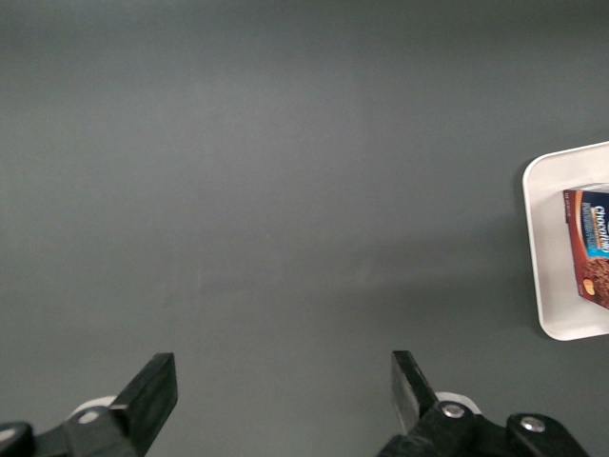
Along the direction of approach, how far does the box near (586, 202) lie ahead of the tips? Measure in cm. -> ~27.6 centimetres
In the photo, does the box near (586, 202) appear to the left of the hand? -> No
